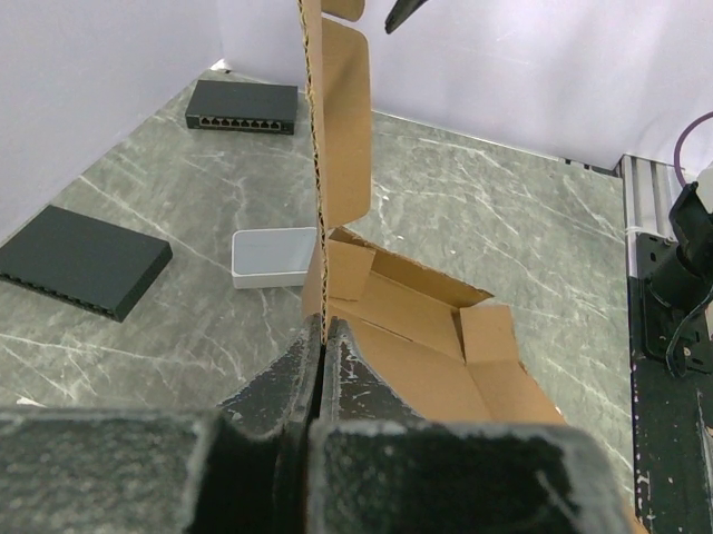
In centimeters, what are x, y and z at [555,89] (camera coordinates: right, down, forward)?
(30.3, -27.0, 73.4)

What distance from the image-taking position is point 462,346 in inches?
19.23

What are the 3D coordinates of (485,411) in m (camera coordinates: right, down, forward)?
(0.117, 0.131, 0.436)

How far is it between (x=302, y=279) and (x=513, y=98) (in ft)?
1.565

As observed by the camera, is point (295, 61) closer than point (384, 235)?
No

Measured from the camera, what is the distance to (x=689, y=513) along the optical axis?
414mm

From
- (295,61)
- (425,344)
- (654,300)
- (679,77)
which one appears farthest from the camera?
(295,61)

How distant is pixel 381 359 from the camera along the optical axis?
16.79 inches

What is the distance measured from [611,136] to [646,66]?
0.114 m

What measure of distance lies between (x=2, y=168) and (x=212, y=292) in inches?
10.86

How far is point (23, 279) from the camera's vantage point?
0.482 m

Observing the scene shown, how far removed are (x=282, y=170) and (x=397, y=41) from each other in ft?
0.947

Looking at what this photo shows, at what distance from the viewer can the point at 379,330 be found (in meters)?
0.455

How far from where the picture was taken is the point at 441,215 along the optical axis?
64.0cm

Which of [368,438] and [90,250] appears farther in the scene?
[90,250]

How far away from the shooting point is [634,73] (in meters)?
0.683

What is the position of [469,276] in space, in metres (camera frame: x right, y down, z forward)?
(0.134, 0.011, 0.573)

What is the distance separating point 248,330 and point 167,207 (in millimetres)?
218

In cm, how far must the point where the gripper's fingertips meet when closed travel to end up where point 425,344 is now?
33.6

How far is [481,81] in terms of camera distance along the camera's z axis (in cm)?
76.0

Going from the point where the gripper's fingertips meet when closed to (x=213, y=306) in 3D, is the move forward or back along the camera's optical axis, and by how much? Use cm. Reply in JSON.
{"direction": "forward", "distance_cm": 36.2}

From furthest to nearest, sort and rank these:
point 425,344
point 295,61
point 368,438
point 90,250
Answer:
point 295,61
point 90,250
point 425,344
point 368,438

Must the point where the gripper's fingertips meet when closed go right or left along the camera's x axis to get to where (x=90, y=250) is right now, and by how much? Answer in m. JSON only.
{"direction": "left", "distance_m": 0.279}

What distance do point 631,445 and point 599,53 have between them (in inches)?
20.84

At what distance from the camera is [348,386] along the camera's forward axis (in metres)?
0.089

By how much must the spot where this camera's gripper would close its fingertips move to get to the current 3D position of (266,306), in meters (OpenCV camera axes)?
(-0.088, 0.024, 0.368)
